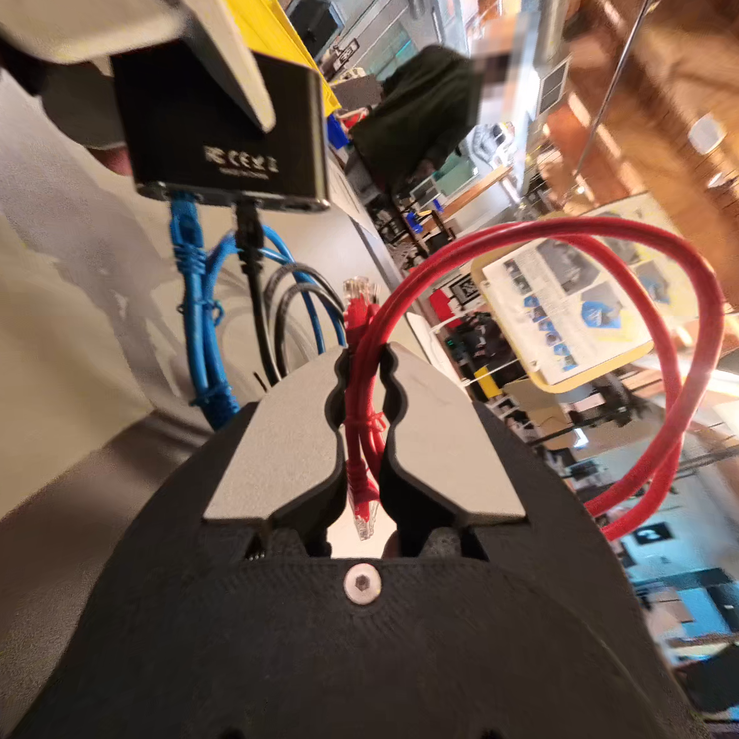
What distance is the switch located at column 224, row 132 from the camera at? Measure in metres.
0.117 m

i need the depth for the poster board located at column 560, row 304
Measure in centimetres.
62.7 cm

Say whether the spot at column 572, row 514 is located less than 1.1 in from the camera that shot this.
nope

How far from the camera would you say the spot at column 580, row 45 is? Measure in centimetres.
370.1 cm

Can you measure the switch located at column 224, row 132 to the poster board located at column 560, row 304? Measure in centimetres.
67.5 cm

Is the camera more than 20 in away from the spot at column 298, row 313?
nope

